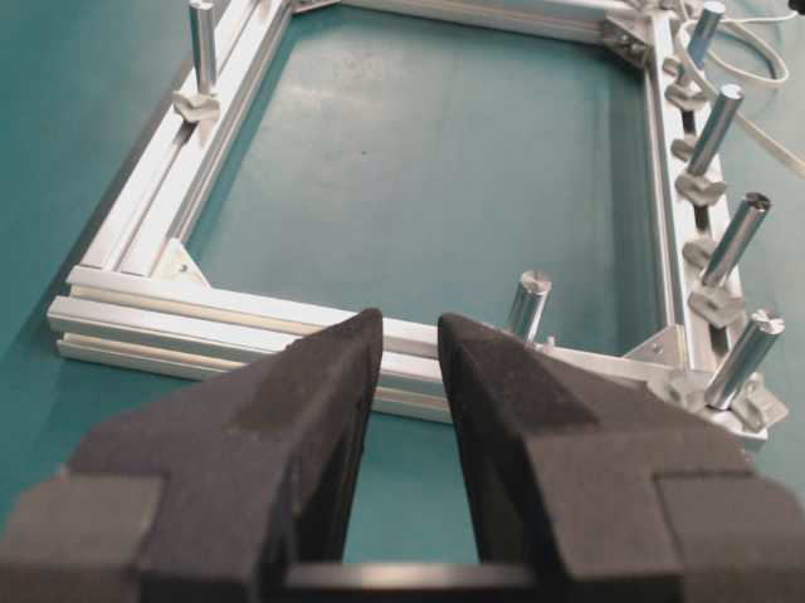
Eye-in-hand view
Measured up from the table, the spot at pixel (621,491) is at 246 millimeters.
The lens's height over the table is 301 millimeters.
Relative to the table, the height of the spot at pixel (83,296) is 23 millimeters.
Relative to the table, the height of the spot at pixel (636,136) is 0 millimeters.
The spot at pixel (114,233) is 28 millimeters above the table.
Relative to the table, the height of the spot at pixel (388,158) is 0 millimeters.
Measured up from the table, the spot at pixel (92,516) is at 243 millimeters.
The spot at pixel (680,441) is 245 millimeters above the table.
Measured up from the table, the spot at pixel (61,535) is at 244 millimeters.
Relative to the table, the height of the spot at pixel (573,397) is 236 millimeters.
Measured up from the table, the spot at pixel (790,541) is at 250 millimeters.
